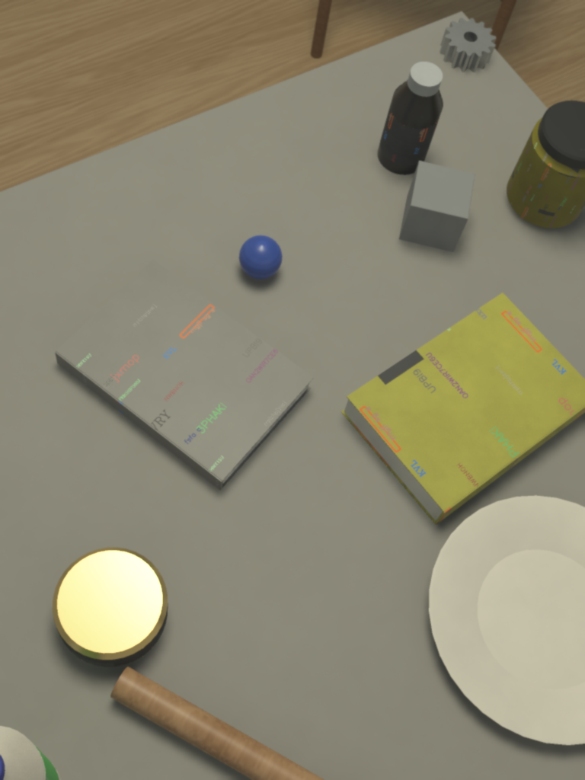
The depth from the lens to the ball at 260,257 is 88.6 centimeters.
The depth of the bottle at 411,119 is 92.3 centimeters.
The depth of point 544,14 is 247.7 centimeters.
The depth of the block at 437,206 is 91.0 centimeters.
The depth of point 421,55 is 106.9 centimeters.
